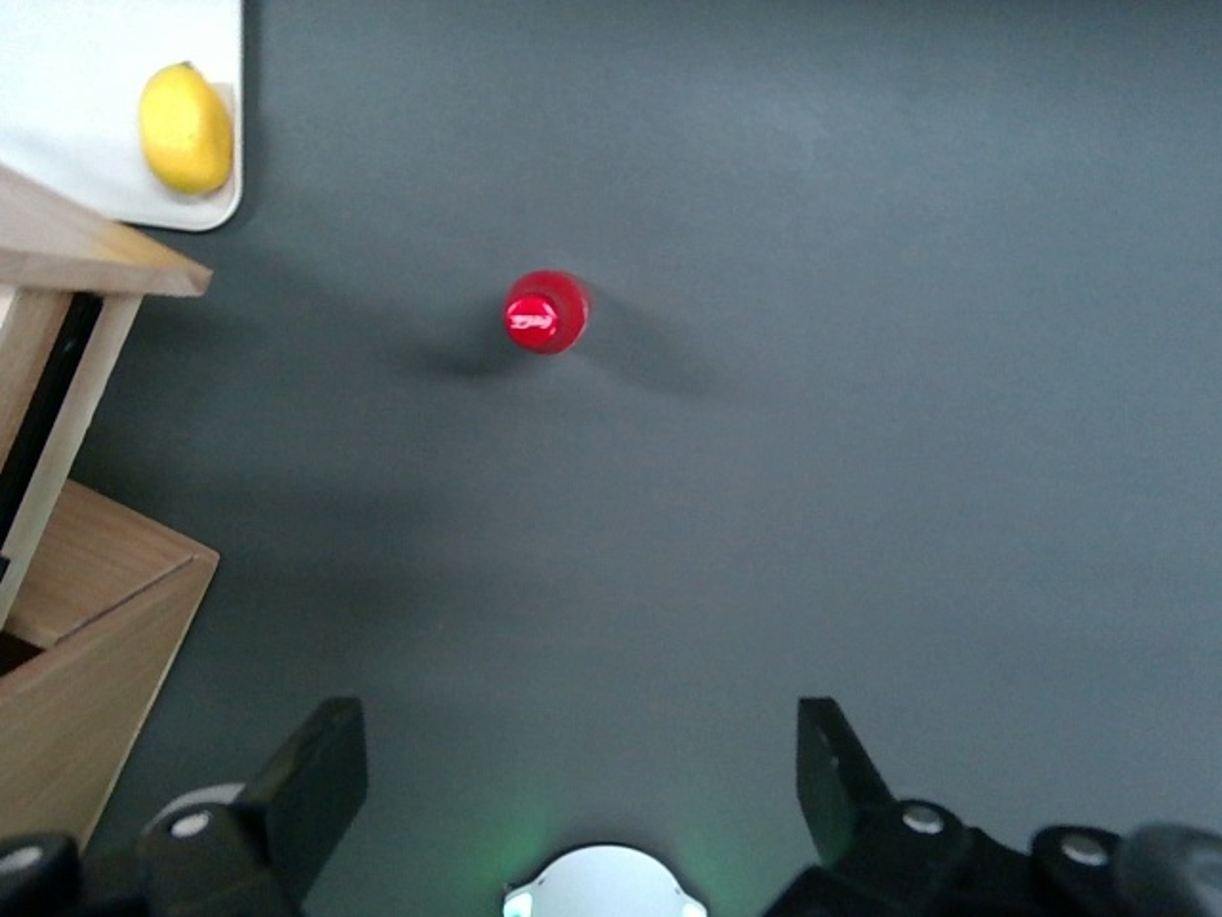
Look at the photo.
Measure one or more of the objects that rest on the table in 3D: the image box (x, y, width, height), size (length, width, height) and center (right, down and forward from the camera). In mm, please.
red bottle: [504, 271, 86, 84]; [42, 41, 189]; [-35, -97, 473] mm

